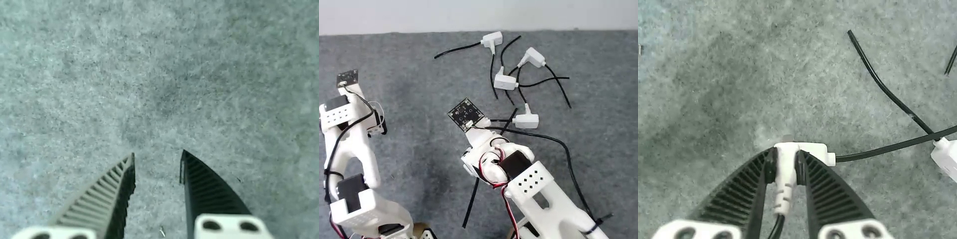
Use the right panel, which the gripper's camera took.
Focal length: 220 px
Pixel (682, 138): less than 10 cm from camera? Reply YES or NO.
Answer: NO
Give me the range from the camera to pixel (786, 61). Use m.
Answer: about 0.219 m
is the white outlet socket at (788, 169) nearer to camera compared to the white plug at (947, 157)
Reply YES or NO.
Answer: YES
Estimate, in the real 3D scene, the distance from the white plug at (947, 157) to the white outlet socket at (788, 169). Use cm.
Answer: about 14.9 cm
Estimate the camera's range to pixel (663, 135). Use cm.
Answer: about 20.3 cm
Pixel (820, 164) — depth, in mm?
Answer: about 118 mm
